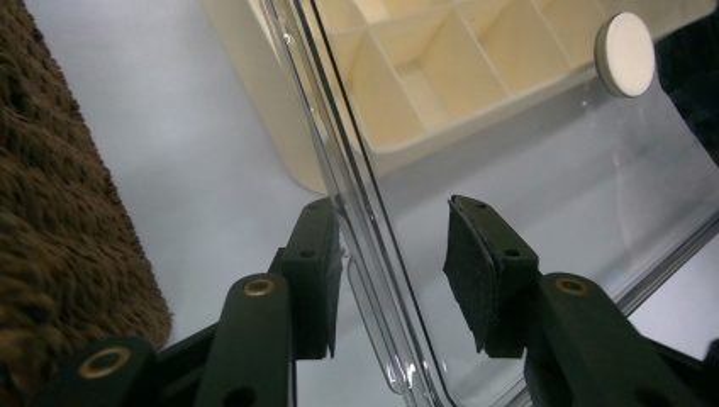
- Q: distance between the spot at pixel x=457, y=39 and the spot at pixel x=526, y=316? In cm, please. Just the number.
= 17.6
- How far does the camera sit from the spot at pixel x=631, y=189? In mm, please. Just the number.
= 276
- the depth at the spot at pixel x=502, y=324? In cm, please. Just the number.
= 7.6
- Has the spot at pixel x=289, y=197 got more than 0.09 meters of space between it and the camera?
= yes
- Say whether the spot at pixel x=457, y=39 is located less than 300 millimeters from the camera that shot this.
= yes
